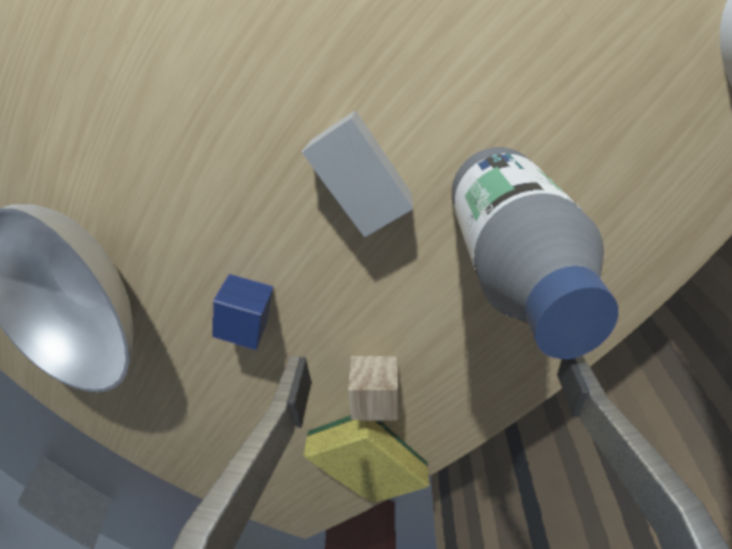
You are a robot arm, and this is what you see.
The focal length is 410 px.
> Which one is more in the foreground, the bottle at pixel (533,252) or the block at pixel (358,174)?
The bottle.
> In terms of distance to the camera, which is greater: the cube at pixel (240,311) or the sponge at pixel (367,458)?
The sponge.
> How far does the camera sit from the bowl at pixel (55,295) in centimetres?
~27.9 centimetres.
